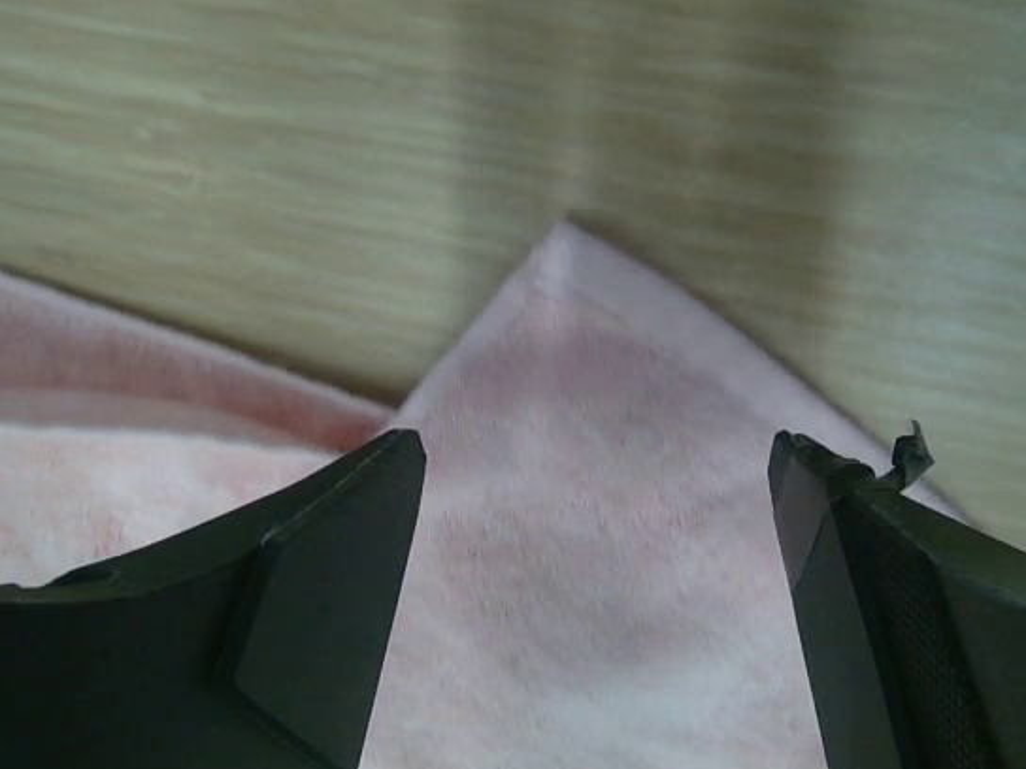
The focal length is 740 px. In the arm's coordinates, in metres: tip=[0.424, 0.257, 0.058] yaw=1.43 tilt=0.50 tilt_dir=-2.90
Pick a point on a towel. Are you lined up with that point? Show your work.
Towel: pixel (596, 651)
Where the gripper would land: (626, 370)
Error right in the image ≈ -0.008 m
Error up in the image ≈ -0.099 m
Image right, in the arm's axes = (cos(yaw), sin(yaw)) = (cos(1.43), sin(1.43)) = (0.140, 0.990)
Image up, in the arm's axes = (-sin(yaw), cos(yaw)) = (-0.990, 0.140)
Move = error right × image right + error up × image up = -0.008 × (0.140, 0.990) + (-0.099) × (-0.990, 0.140) = (0.097, -0.022) m
Target = tip + move = (0.424, 0.257) + (0.097, -0.022) = (0.521, 0.235) m
Length of the move = √(0.097² + (-0.022)²) = 0.099 m
Lined up (within 0.02 m)? 0.099 ≥ 0.02, so no
